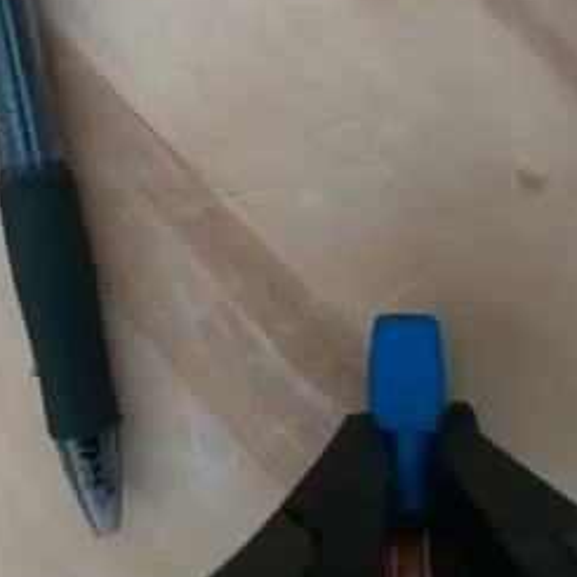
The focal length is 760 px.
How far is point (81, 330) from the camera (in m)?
0.100
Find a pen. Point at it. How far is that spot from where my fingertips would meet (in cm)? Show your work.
Where the fingertips would meet: at (402, 443), depth ≈ 10.9 cm
Pen: at (10, 83), depth ≈ 9.6 cm
Ahead = object depth - fingertip depth = 9.6 - 10.9 = -1.3 cm
Right of the fingertips ≈ -5.1 cm
Down from the fingertips ≈ -4.8 cm
Straight-line distance = sqrt(ahead^2 + right^2 + down^2) = sqrt((-1.3)^2 + (-5.1)^2 + (-4.8)^2) = 7.1 cm
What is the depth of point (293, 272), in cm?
10.0
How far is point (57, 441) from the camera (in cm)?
10.2
